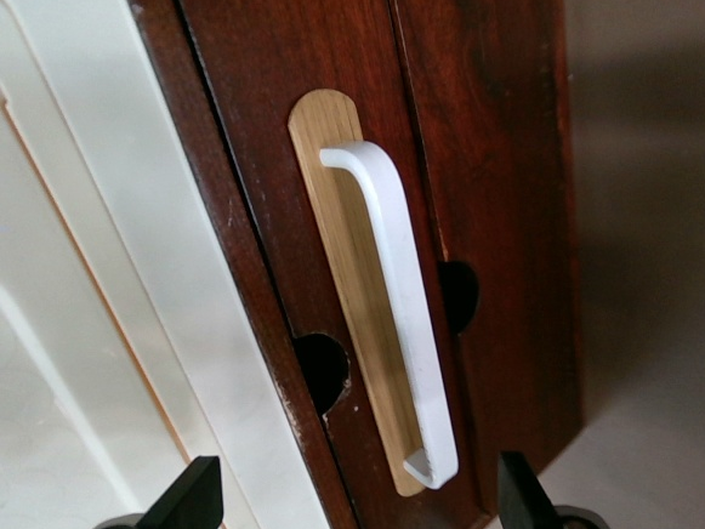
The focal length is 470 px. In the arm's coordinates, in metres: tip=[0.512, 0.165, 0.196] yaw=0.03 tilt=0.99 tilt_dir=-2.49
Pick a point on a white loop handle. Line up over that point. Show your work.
White loop handle: at (413, 318)
Where the gripper would land: (648, 235)
Gap right in the picture ≈ -0.021 m
Gap up in the picture ≈ 0.016 m (measured in the arm's xy plane; from this camera angle, the point appears below the landing spot)
Picture right, in the arm's axes = (cos(yaw), sin(yaw)) = (cos(0.03), sin(0.03)) = (1.000, 0.030)
Picture up, in the arm's axes = (-sin(yaw), cos(yaw)) = (-0.030, 1.000)
Move = gap right × picture right + gap up × picture up = -0.021 × (1.000, 0.030) + 0.016 × (-0.030, 1.000) = (-0.021, 0.015) m
Goal = tip + move = (0.512, 0.165) + (-0.021, 0.015) = (0.491, 0.180) m
Length of the move = √((-0.021)² + 0.015²) = 0.026 m
Lined up to begin with (within 0.02 m)? 0.026 ≥ 0.02, so no
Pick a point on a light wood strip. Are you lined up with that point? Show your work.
Light wood strip: at (346, 293)
Where the gripper would land: (648, 235)
Gap right in the picture ≈ -0.052 m
Gap up in the picture ≈ 0.016 m (measured in the arm's xy plane; from this camera angle, the point appears below the landing spot)
Picture right, in the arm's axes = (cos(yaw), sin(yaw)) = (cos(0.03), sin(0.03)) = (1.000, 0.030)
Picture up, in the arm's axes = (-sin(yaw), cos(yaw)) = (-0.030, 1.000)
Move = gap right × picture right + gap up × picture up = -0.052 × (1.000, 0.030) + 0.016 × (-0.030, 1.000) = (-0.052, 0.014) m
Goal = tip + move = (0.512, 0.165) + (-0.052, 0.014) = (0.460, 0.179) m
Length of the move = √((-0.052)² + 0.014²) = 0.054 m
Lined up (within 0.02 m)? 0.054 ≥ 0.02, so no
